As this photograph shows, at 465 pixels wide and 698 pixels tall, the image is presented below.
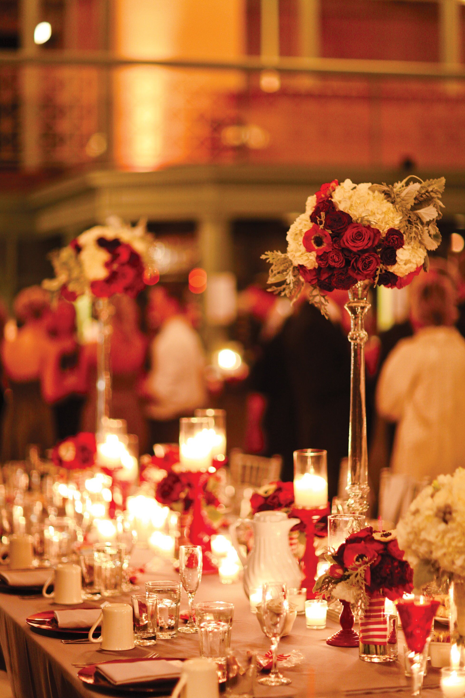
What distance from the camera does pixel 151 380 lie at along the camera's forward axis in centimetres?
1277

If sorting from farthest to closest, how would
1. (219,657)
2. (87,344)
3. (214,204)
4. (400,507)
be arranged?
(214,204)
(87,344)
(400,507)
(219,657)

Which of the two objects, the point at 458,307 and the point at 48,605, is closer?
the point at 48,605

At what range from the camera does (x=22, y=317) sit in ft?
38.3

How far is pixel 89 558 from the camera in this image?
459 centimetres

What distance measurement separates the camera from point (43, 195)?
18.5 metres

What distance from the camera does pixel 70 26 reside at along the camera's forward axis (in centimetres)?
1847

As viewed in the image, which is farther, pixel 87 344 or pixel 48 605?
pixel 87 344

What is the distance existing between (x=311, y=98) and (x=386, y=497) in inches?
485

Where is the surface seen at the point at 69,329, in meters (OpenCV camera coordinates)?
(-1.15, -0.14, 11.85)

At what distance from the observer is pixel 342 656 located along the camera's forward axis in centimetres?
368

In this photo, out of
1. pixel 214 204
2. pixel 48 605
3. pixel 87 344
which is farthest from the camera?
pixel 214 204

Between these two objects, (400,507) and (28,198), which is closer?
(400,507)

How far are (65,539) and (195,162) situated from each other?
12.5 meters

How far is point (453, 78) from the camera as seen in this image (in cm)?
1595

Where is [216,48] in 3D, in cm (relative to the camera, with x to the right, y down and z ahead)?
(-18, -332, 1851)

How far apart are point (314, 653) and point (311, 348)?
589 centimetres

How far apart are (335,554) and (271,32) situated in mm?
15573

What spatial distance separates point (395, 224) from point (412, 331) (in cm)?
430

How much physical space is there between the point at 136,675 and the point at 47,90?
14877 millimetres

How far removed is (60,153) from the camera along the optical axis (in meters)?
17.6

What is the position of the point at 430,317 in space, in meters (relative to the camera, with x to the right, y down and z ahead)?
(0.93, -0.15, 7.83)

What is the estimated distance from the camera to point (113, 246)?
24.8ft
